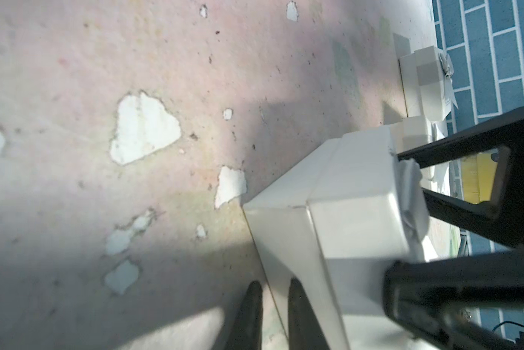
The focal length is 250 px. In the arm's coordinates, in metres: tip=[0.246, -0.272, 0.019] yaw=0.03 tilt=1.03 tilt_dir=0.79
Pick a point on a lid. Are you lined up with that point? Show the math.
Lid: at (351, 196)
Spot straight below the gripper: (274, 284)
Offset right in the image: about -0.005 m, ignoring height (the point only appears right of the landing spot because of the viewpoint)
Offset up in the image: about 0.030 m
Image right, in the arm's axes = (cos(yaw), sin(yaw)) = (cos(0.03), sin(0.03)) = (1.000, 0.030)
Image up, in the arm's axes = (-sin(yaw), cos(yaw)) = (-0.030, 1.000)
Move = offset right * image right + offset up * image up = -0.005 * (1.000, 0.030) + 0.030 * (-0.030, 1.000) = (-0.006, 0.030) m
Target = tip + move = (0.246, -0.272) + (-0.006, 0.030) = (0.240, -0.242) m
Length of the move = sqrt((-0.006)^2 + 0.030^2) = 0.031 m
Lined up (within 0.02 m)? 0.031 >= 0.02, so no
